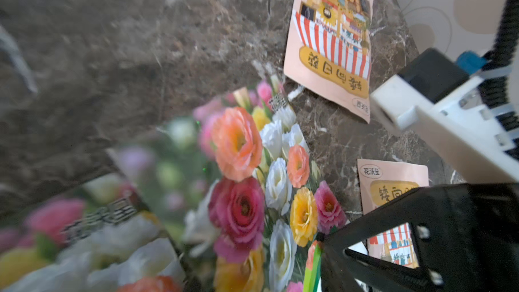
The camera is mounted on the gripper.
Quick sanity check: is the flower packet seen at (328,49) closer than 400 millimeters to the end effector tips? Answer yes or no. yes
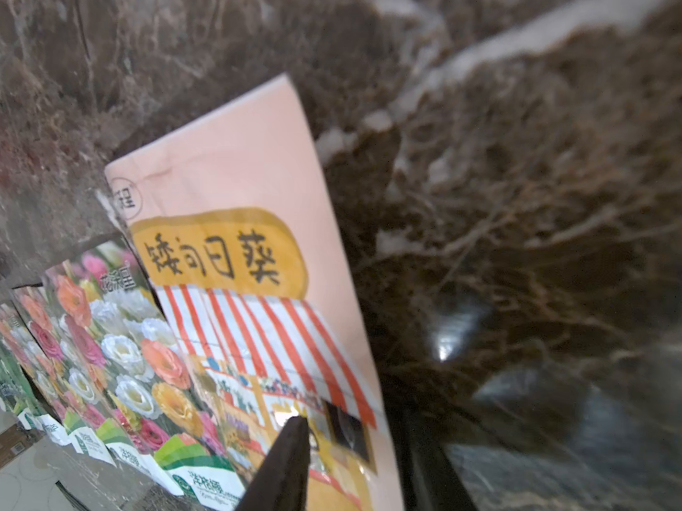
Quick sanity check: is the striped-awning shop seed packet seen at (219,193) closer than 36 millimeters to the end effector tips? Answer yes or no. no
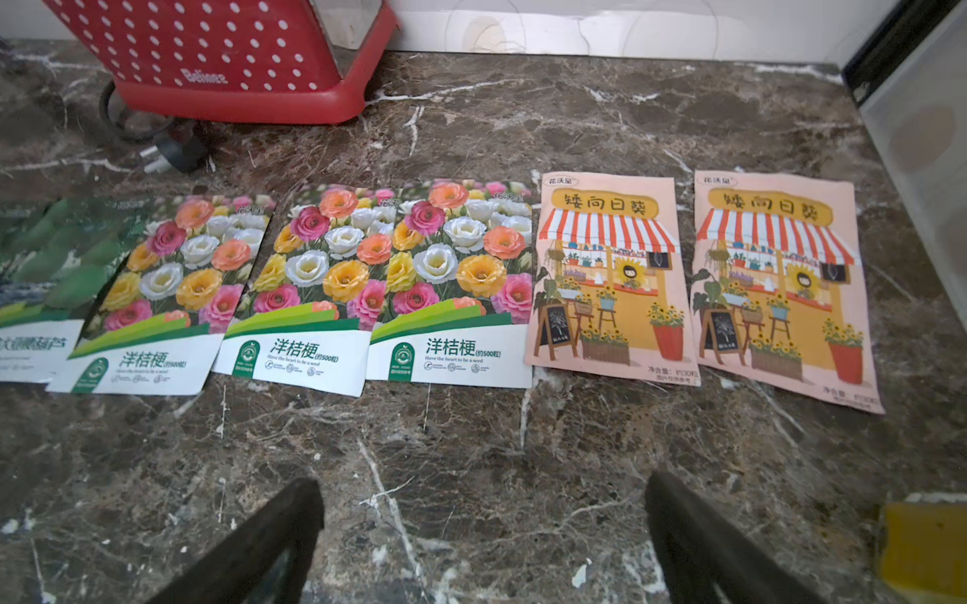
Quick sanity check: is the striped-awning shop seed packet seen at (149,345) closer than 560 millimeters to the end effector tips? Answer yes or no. yes
